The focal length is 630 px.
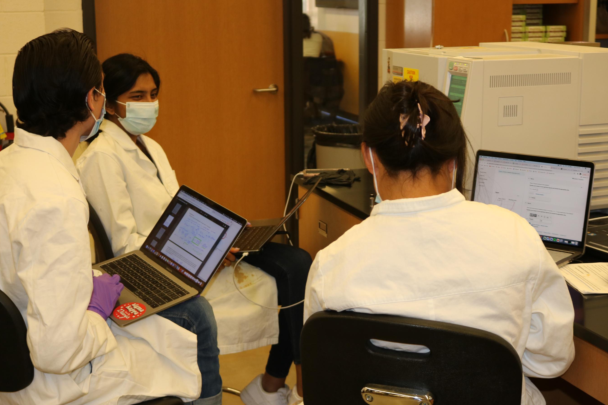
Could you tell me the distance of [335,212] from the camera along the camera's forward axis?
2.23 metres

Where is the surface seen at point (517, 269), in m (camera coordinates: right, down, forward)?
(0.35, 0.11, 1.02)

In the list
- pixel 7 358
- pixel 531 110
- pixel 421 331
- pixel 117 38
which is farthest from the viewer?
pixel 117 38

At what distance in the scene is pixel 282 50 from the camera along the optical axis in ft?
11.4

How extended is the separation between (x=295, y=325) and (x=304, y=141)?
1.75m

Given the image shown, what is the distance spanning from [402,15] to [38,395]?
2778 millimetres

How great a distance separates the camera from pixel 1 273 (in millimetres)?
1220

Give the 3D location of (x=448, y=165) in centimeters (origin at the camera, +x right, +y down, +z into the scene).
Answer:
(27, -7, 116)

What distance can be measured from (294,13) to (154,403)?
98.0 inches

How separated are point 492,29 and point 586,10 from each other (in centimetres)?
70

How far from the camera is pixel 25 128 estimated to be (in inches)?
54.0

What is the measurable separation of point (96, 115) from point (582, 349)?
1.15 metres

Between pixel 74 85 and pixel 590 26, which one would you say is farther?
pixel 590 26

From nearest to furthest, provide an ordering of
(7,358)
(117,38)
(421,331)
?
(421,331), (7,358), (117,38)

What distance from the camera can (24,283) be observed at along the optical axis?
45.2 inches

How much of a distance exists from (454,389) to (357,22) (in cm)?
290

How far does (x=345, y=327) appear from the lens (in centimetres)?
99

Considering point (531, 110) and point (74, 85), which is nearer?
point (74, 85)

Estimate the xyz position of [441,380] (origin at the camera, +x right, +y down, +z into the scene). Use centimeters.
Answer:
(21, 28, 98)

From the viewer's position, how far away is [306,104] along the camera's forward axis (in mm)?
3564

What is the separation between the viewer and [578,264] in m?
1.54

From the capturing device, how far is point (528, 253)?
103 cm
